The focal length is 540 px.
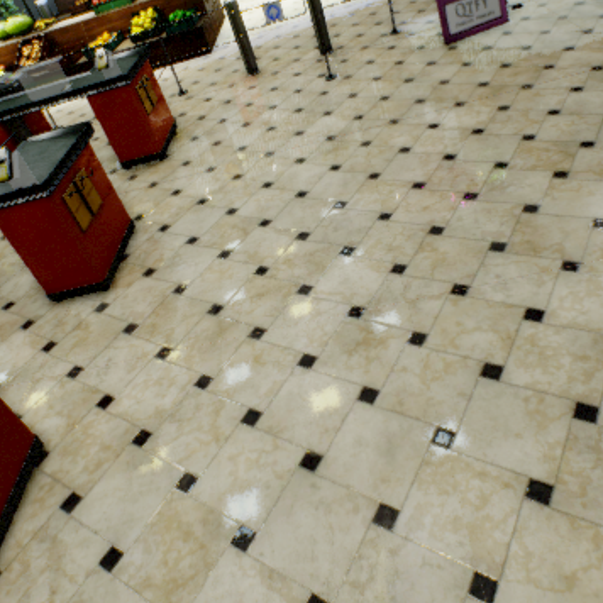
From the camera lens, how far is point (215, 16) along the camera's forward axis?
32.4 ft

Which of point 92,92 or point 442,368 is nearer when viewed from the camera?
point 442,368

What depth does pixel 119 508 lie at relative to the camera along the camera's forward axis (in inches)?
108

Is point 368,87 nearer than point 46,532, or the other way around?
point 46,532

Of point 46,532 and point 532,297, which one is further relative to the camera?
point 532,297

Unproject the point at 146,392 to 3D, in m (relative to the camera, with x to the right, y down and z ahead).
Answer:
(-0.92, 0.52, 3.29)

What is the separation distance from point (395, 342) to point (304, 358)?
0.52 meters

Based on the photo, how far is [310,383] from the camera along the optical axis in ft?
9.82

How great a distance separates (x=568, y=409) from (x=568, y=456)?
235mm

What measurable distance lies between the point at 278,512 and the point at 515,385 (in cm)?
125

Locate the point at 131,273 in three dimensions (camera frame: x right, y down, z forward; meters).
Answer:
(-1.36, -0.24, 4.32)

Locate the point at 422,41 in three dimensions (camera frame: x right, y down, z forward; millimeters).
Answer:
(1524, -3292, 6525)

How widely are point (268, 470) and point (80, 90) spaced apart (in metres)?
4.46

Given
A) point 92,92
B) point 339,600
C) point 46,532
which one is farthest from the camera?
point 92,92

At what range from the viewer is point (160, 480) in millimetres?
2807

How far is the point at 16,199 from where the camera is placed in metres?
3.61

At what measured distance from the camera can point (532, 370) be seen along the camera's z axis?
267 centimetres

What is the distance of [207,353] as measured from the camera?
134 inches

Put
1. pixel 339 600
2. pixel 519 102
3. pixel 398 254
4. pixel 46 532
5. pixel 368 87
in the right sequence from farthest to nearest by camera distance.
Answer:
pixel 368 87, pixel 519 102, pixel 398 254, pixel 46 532, pixel 339 600

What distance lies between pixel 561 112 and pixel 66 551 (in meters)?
4.57

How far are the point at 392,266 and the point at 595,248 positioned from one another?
3.89ft

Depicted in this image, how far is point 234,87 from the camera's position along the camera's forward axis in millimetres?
7164

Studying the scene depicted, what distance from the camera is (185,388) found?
3223 millimetres
